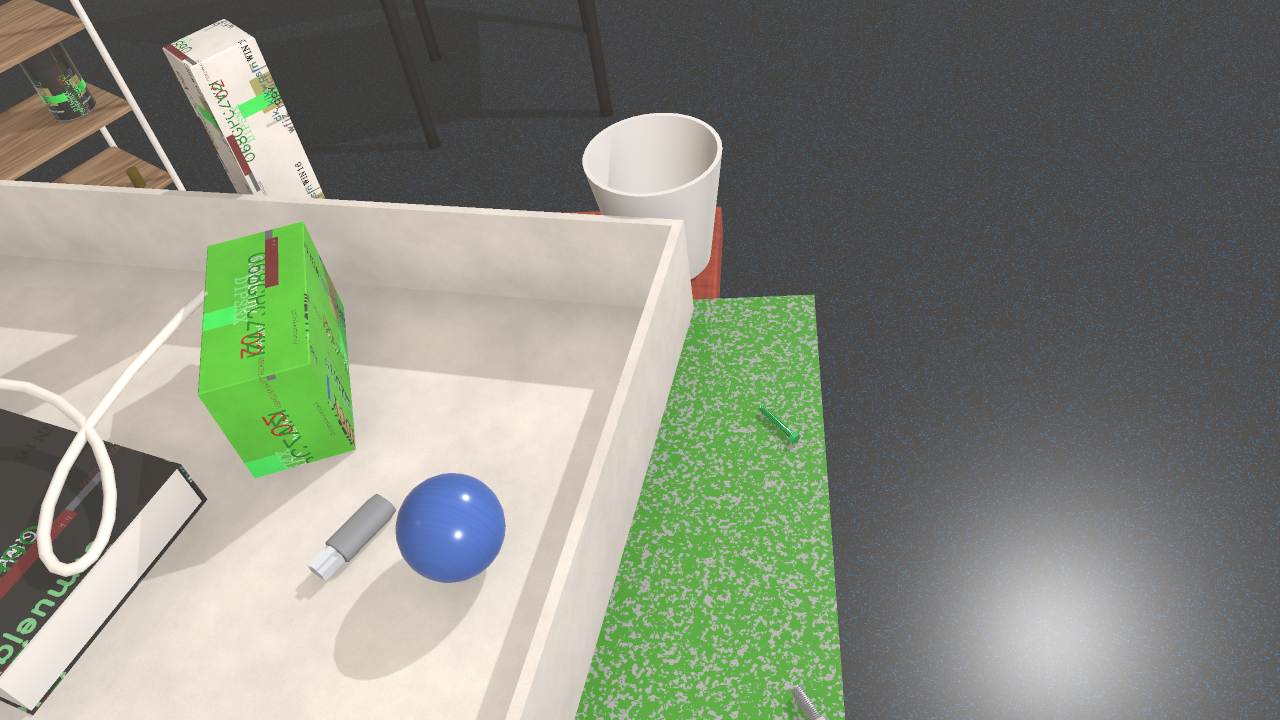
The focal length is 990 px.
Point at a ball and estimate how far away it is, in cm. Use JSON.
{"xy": [450, 527], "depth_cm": 49.0}
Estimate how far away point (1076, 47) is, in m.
2.098
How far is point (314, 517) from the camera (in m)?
0.569
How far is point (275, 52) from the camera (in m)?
2.528
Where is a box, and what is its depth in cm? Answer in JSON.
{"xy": [275, 351], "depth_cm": 55.4}
